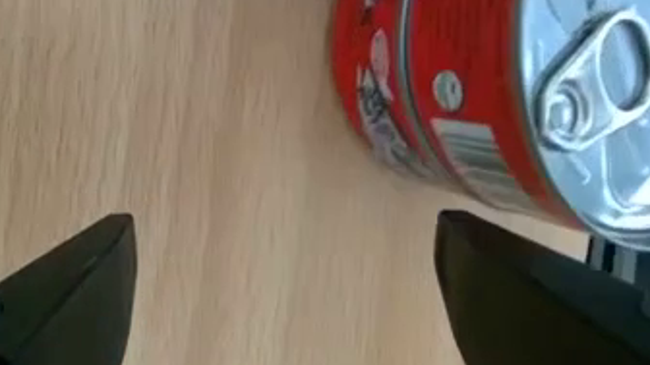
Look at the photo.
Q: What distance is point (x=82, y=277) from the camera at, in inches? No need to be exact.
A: 3
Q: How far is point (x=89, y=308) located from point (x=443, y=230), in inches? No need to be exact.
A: 2
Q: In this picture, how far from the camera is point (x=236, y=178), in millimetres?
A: 168
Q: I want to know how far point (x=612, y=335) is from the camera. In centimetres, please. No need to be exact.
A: 7
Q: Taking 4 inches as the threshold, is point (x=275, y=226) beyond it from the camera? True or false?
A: true
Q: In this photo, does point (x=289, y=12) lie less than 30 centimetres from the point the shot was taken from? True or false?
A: true
